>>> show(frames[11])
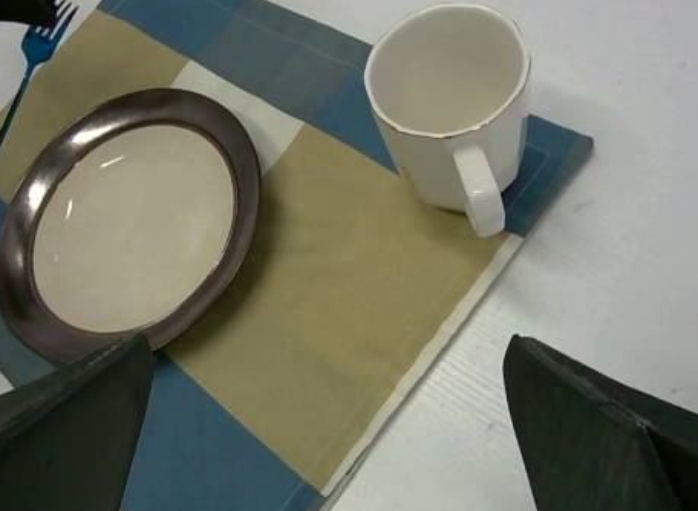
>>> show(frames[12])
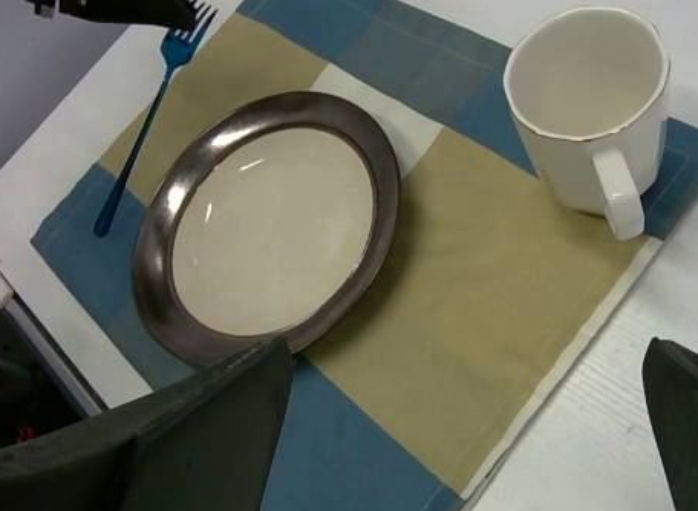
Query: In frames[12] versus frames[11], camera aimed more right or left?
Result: Left
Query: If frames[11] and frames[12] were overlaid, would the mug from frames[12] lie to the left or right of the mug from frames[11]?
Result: Right
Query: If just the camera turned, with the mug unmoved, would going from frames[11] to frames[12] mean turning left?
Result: Yes
